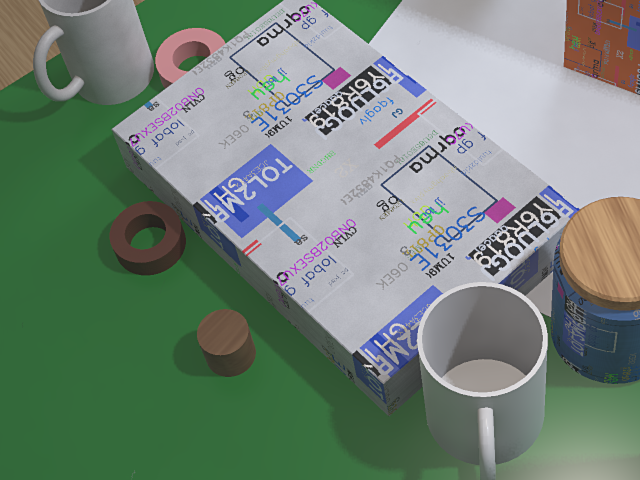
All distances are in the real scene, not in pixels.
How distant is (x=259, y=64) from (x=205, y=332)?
9.03 inches

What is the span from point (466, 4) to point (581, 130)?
6.32 inches

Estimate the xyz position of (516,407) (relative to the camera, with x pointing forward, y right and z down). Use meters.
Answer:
(0.897, 0.125, 0.106)

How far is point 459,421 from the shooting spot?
0.913 m

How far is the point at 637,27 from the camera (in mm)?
1050

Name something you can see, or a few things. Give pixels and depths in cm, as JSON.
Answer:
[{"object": "cylinder", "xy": [226, 342], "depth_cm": 99.9}]

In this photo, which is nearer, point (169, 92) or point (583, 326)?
point (583, 326)

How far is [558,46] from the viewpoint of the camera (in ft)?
3.766

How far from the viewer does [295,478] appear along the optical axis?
0.975m

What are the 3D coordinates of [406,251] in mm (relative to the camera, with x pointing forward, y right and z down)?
(999, 61, 8)

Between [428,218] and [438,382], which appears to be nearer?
[438,382]

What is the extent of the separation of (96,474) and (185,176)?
0.751 feet

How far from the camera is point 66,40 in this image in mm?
1107

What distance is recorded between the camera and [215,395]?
1016 millimetres

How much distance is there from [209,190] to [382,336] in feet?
0.594

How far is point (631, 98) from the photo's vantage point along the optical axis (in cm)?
111.2

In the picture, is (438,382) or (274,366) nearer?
(438,382)

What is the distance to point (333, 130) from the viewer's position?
3.487 feet
